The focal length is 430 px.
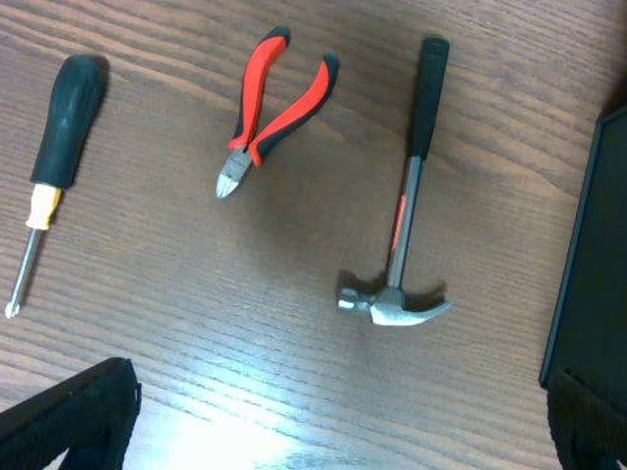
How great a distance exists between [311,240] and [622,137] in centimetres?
20.2

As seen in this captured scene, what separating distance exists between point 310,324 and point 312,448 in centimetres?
7.2

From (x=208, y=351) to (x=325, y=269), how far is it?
83 millimetres

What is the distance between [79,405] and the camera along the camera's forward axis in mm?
79

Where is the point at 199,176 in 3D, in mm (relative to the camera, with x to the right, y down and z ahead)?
(-68, -35, 261)

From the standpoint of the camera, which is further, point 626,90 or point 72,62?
point 626,90

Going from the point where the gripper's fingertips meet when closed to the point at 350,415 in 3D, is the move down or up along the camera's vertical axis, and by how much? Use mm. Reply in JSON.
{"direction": "down", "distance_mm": 73}

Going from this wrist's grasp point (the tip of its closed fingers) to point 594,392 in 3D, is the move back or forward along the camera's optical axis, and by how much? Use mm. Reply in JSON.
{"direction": "back", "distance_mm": 20}

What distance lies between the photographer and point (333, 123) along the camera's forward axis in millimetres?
267

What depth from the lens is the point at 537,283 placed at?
0.853 feet

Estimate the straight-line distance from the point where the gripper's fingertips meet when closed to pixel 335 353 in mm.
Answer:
162

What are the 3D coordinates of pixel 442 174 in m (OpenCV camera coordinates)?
(0.082, -0.039, 0.265)

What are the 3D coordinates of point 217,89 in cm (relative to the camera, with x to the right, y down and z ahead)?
(-5.9, -9.0, 26.7)

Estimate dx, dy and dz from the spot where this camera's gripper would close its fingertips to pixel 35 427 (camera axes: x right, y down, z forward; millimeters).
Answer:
(-50, -4, -26)

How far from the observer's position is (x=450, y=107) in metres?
0.27

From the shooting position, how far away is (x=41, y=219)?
0.808ft

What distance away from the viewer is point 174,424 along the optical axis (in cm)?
24.6

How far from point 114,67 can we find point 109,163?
0.198 ft

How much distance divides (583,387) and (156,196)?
238 mm

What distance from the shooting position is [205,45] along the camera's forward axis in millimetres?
270

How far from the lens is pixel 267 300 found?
10.02 inches

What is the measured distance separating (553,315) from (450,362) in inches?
2.92

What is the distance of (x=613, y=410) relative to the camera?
70 millimetres
